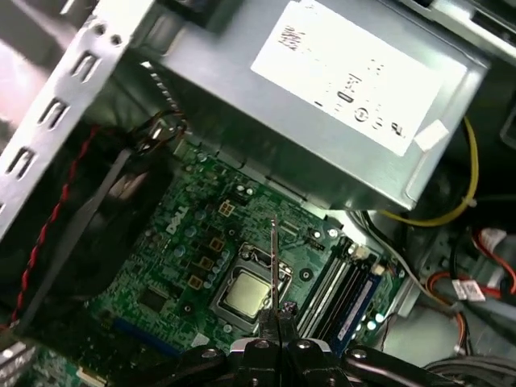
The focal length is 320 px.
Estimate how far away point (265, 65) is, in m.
0.141
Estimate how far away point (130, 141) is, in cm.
19.5
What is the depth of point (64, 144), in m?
0.129
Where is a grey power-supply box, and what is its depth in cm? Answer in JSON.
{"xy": [322, 106], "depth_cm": 14.2}
